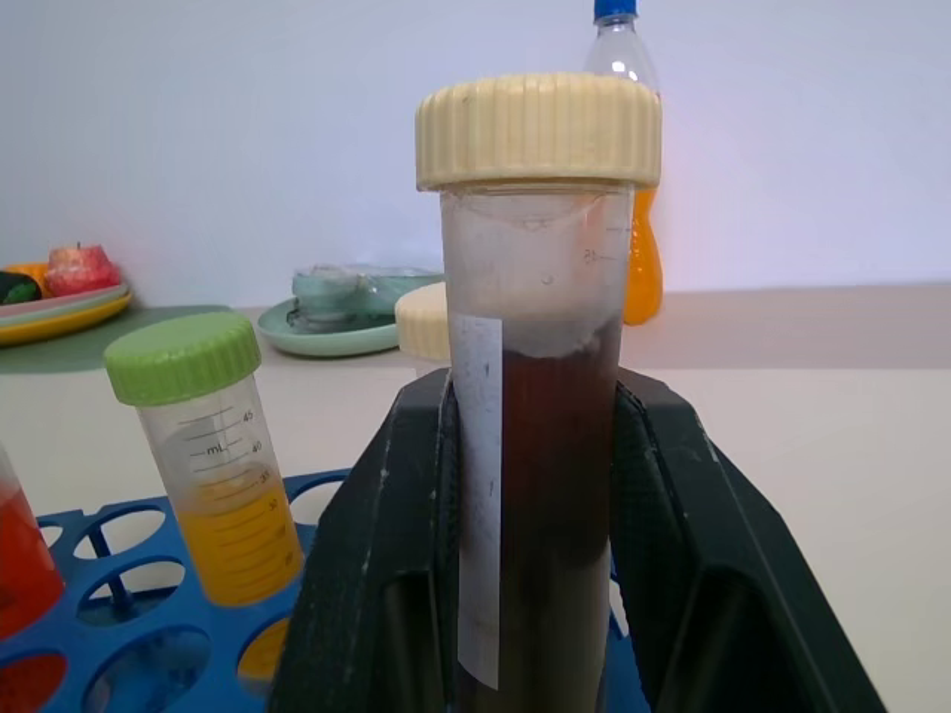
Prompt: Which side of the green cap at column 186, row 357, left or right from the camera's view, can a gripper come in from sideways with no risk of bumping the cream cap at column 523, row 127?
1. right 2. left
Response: 2

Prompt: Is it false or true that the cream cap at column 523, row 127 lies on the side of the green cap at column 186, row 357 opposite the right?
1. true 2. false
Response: 2

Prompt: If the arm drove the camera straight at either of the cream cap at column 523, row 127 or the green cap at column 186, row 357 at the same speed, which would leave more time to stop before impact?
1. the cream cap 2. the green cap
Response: 2

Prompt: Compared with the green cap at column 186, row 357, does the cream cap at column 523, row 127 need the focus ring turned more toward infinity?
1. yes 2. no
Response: 2

